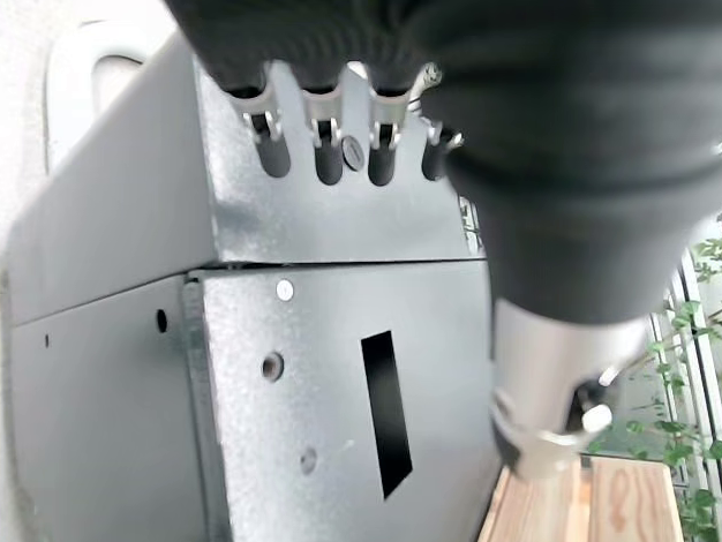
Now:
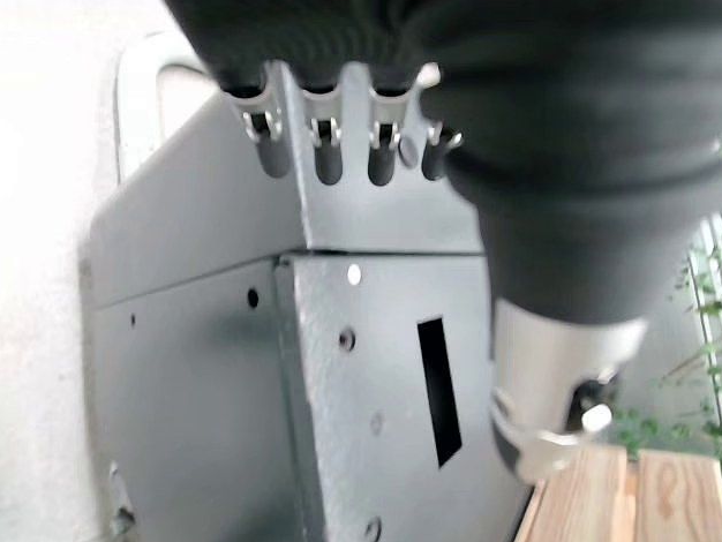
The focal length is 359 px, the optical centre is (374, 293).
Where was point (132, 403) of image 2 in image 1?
[48, 432]
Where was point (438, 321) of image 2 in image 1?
[386, 335]
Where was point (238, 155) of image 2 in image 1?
[148, 155]
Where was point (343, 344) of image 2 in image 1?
[267, 371]
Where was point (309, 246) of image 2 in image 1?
[224, 260]
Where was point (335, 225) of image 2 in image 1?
[259, 236]
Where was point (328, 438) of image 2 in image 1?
[245, 484]
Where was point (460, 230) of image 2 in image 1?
[411, 238]
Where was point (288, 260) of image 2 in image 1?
[198, 277]
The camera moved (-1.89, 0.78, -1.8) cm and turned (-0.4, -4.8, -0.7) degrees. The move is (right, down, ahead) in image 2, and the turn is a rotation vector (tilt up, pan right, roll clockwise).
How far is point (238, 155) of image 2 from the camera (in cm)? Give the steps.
Match in image 1: (148, 155)
Lens distortion: small
Corrected for the turn = (148, 155) rotated by (0.4, 4.8, 0.7) degrees = (189, 156)
Parallax in x = 189 - 238 = -49 px
Pixels from centre = 189 - 374 = -185 px
Depth = (focal length · move right - pixels from centre · move ahead) / parallax = (359 · (-1.89) - (-185) · (-1.8)) / (-49) = (-678.51 - 333) / (-49) = -1011.51 / (-49) = 20.6 cm
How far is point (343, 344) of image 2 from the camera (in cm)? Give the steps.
Match in image 1: (267, 371)
Lens distortion: small
Corrected for the turn = (267, 371) rotated by (0.4, 4.8, 0.7) degrees = (298, 366)
Parallax in x = 298 - 343 = -45 px
Pixels from centre = 298 - 374 = -76 px
Depth = (focal length · move right - pixels from centre · move ahead) / parallax = (359 · (-1.89) - (-76) · (-1.8)) / (-45) = (-678.51 - 136.8) / (-45) = -815.31 / (-45) = 18.1 cm
